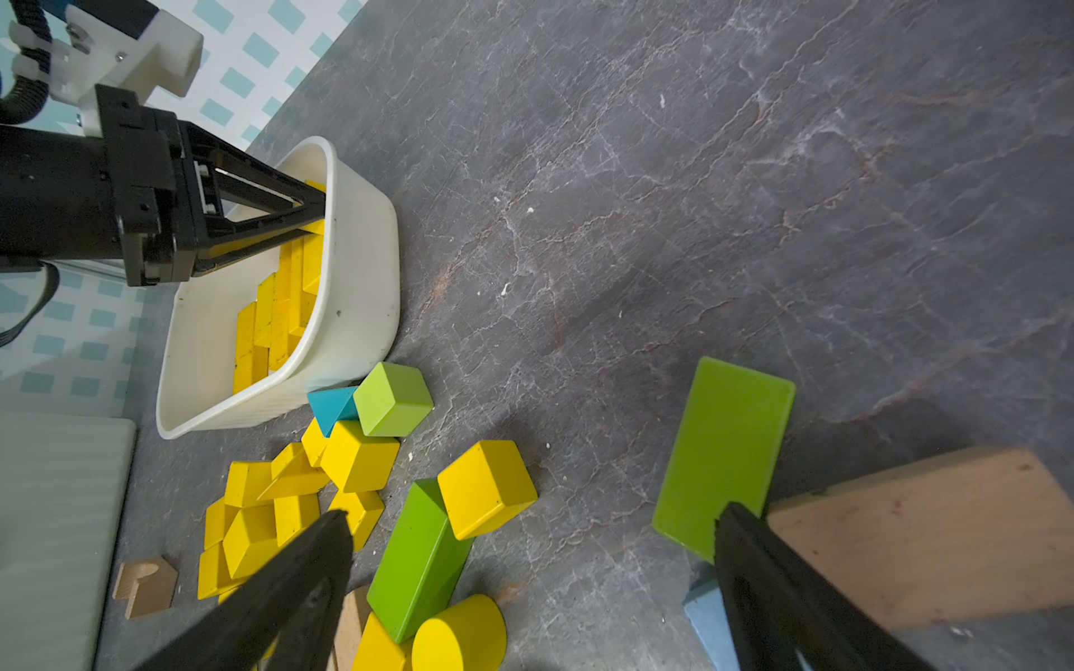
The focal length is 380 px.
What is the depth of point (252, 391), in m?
0.222
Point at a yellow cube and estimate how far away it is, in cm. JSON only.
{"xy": [363, 506], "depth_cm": 22.5}
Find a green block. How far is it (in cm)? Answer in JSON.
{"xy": [740, 401], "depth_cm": 12.1}
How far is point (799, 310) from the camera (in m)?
0.143
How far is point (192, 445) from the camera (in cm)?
42.1
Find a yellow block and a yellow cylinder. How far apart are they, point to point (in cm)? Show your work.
Yellow block: at (486, 485), depth ~ 16.5 cm
Yellow cylinder: at (460, 641), depth ~ 15.7 cm
Gap in the image plane ~ 5.9 cm
Depth gap = 16.5 - 15.7 = 0.8 cm
Total distance = sqrt(gap in the image plane**2 + depth gap**2) = sqrt(5.9**2 + 0.8**2) = 6.0 cm
